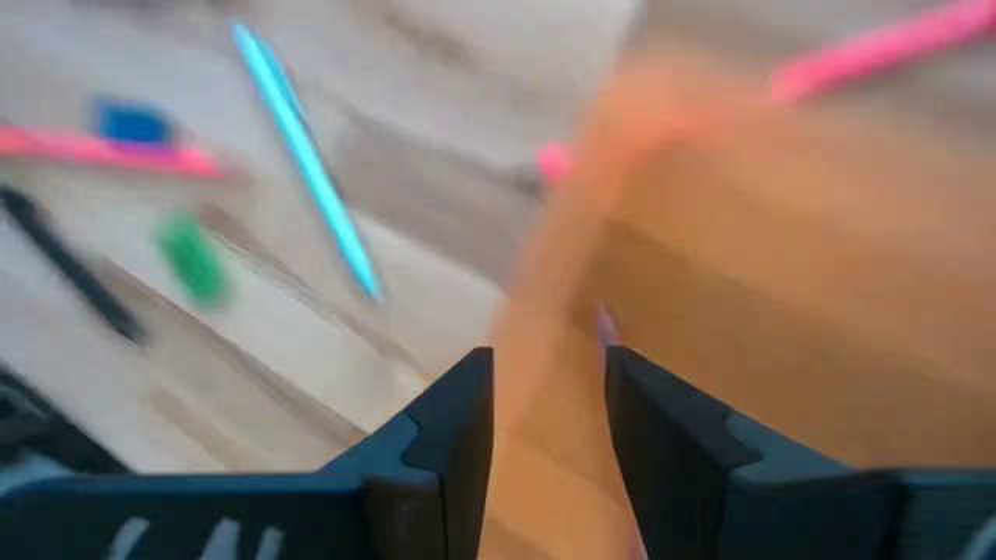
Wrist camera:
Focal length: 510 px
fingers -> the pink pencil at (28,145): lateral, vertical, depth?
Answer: The move is 28.4 centimeters left, 2.8 centimeters up and 19.7 centimeters forward.
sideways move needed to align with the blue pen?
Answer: 13.2 centimeters left or so.
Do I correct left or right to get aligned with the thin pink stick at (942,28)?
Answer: Right, no doubt.
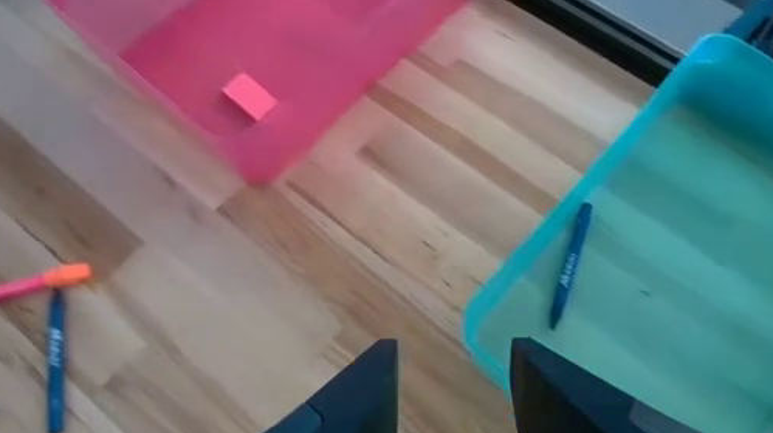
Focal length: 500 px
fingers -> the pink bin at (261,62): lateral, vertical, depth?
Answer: The move is 12.8 centimeters left, 7.2 centimeters up and 31.4 centimeters forward.
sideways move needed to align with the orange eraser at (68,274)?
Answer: 22.9 centimeters left or so.
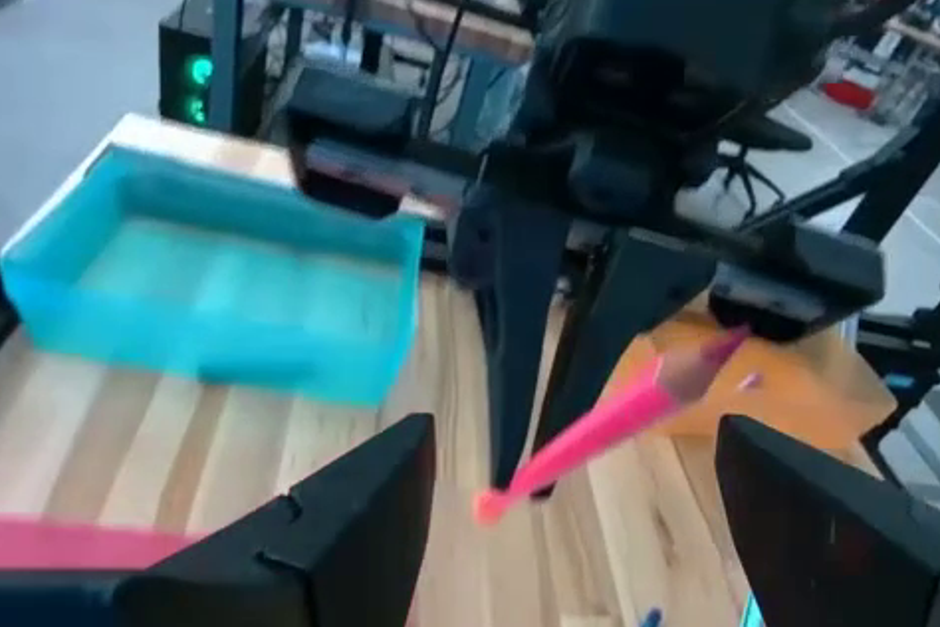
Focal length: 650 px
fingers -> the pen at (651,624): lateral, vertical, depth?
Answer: The move is 6.6 centimeters right, 25.6 centimeters down and 22.4 centimeters forward.
